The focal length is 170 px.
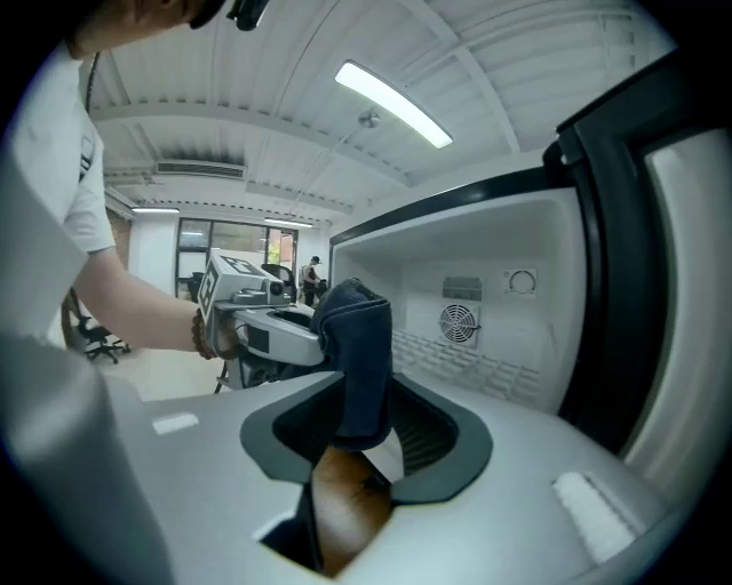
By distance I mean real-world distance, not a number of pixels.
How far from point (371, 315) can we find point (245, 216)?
516.7 cm

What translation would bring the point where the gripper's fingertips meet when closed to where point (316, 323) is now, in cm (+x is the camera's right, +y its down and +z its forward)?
(-3.4, -2.6, 2.4)

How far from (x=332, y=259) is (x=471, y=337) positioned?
0.34 m

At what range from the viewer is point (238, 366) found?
15.4 centimetres

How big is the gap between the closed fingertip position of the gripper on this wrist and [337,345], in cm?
2.1

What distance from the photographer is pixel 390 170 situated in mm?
2418

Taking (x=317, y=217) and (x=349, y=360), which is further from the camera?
(x=317, y=217)

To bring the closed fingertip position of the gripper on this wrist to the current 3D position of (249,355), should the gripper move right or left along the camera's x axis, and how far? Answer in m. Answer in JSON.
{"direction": "left", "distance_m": 0.127}

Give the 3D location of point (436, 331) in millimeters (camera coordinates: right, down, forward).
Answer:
(159, 101, 389)

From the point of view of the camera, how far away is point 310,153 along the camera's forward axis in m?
2.07

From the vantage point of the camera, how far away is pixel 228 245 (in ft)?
11.90

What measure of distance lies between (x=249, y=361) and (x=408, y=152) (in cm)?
281.6

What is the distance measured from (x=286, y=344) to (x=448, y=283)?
13.71 inches

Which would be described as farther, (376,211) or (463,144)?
(376,211)

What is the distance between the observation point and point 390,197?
3.11 m

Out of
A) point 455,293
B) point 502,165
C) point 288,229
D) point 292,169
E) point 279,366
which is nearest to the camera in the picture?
point 279,366

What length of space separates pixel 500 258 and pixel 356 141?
2515 millimetres

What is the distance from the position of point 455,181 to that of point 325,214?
129.13 inches

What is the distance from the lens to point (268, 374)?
0.18 m

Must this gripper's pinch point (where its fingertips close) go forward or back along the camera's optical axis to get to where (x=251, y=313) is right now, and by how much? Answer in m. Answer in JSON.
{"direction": "forward", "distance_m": 0.040}

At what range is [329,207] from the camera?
147.85 inches

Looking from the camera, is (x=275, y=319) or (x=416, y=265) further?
(x=416, y=265)

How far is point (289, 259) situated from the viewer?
442.5 centimetres

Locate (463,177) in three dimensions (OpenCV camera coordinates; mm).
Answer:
(1292, -1532, 1946)

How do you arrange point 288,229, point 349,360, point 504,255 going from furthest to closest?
point 288,229 → point 504,255 → point 349,360

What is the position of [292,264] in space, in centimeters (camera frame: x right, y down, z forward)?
(-210.3, -68.4, 446.4)

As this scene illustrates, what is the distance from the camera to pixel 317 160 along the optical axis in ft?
7.38
